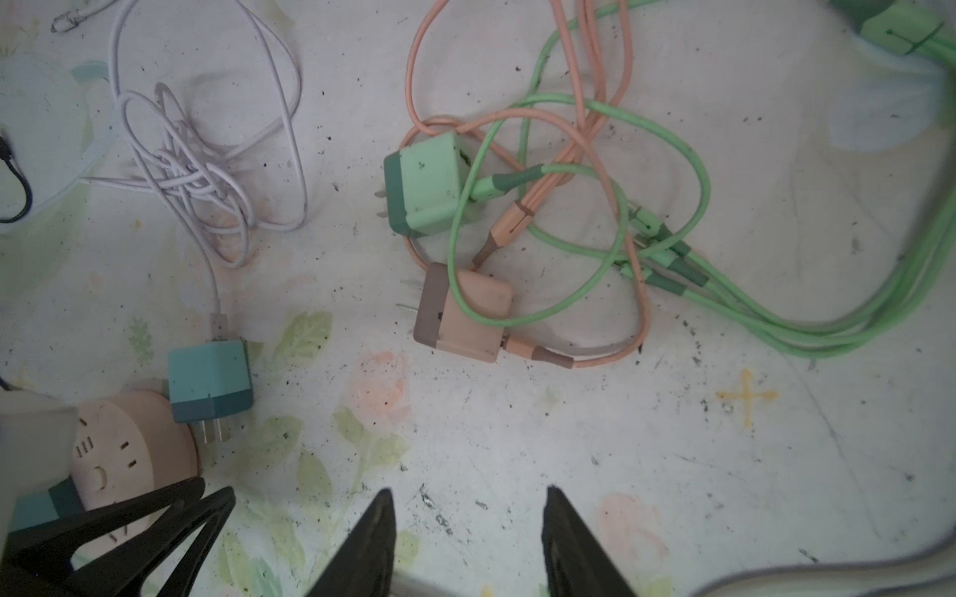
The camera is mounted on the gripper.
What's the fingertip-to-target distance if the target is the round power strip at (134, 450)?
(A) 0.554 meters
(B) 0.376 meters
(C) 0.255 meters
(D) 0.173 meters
C
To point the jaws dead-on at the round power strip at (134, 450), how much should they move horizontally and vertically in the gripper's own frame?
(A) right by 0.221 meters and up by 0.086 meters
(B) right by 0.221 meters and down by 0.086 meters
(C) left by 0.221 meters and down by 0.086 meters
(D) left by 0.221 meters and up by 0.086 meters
C
